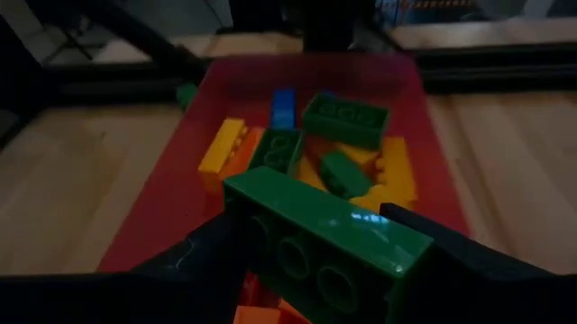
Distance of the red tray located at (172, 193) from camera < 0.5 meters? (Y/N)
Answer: Y
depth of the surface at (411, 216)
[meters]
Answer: 0.092 meters
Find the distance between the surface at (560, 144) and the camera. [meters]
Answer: 0.267 meters
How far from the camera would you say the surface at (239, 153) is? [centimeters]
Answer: 24.0 centimeters
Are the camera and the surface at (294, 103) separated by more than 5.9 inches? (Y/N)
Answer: Y
